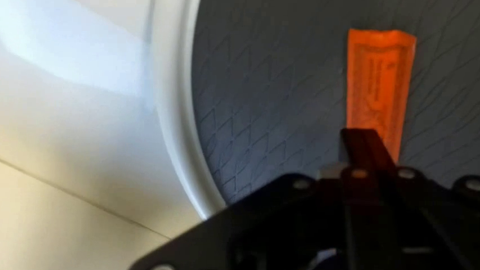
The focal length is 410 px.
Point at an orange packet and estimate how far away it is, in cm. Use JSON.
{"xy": [381, 49], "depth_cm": 16.5}
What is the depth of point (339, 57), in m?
0.18
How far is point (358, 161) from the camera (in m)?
0.14
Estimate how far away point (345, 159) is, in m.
0.15
